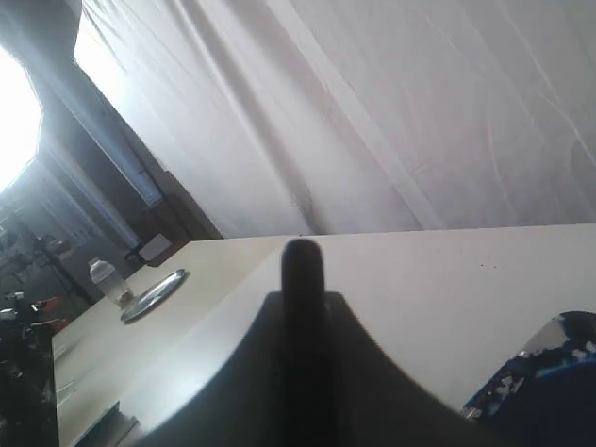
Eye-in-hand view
Seen from the camera, the bottle seen at (x=104, y=276) lies at a depth of 67.8 inches.
Of point (x=186, y=164) and point (x=201, y=36), the one nearer the lens is point (x=201, y=36).
Point (x=447, y=29) and point (x=350, y=42) differ in depth, and the closer of them is point (x=447, y=29).
From the camera's viewpoint, the closer of point (x=289, y=205) and point (x=449, y=258) is point (x=449, y=258).
